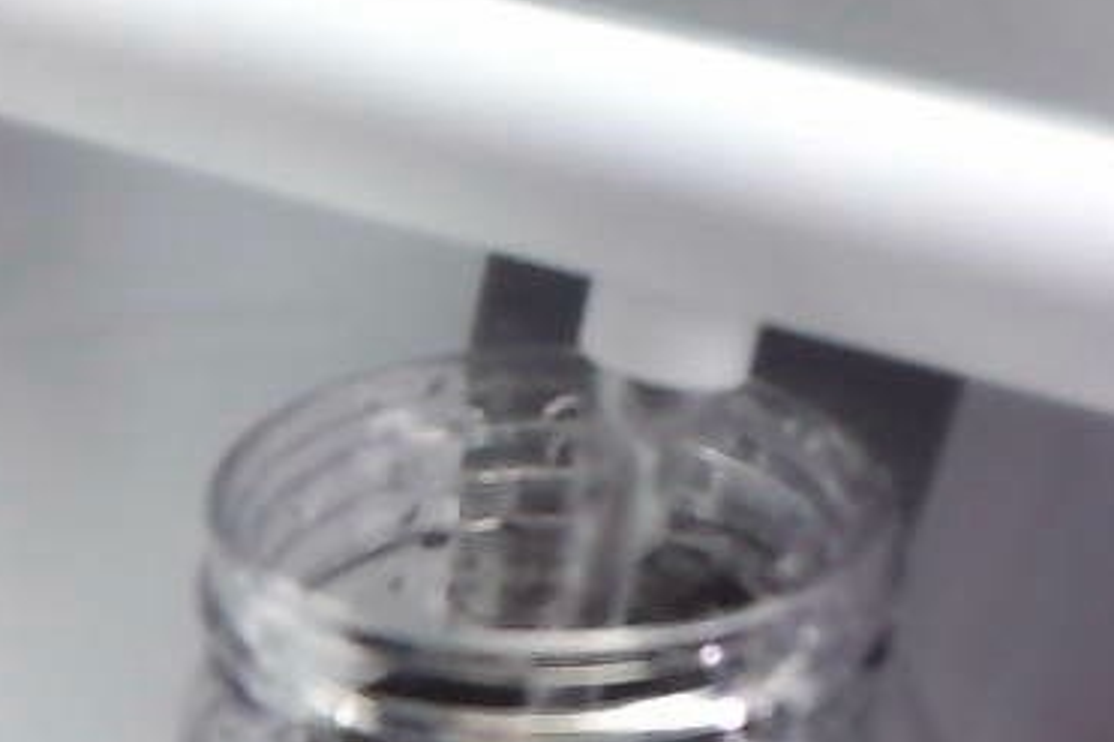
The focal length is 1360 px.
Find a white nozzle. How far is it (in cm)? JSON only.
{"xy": [668, 334], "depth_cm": 8.3}
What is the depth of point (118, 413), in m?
0.127
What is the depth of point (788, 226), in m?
0.079
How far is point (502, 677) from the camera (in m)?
0.085
